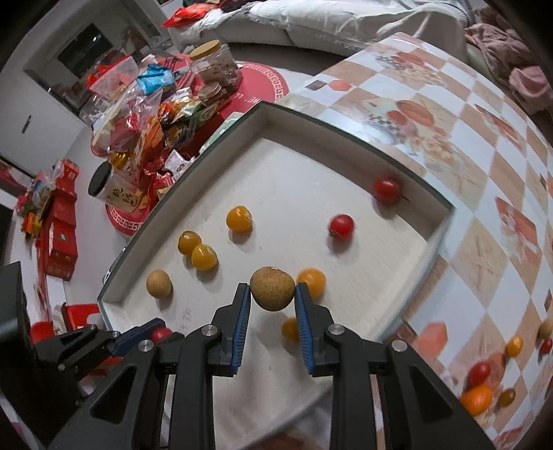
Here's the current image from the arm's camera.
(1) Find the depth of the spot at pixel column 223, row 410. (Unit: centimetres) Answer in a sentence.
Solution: It's 14.1 centimetres away.
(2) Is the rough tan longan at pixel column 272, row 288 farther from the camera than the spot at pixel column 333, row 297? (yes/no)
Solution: No
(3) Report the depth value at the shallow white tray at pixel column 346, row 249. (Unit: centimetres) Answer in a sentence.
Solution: I'd say 16.0 centimetres.
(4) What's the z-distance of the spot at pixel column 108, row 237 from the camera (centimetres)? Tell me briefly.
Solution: 109.0 centimetres from the camera.
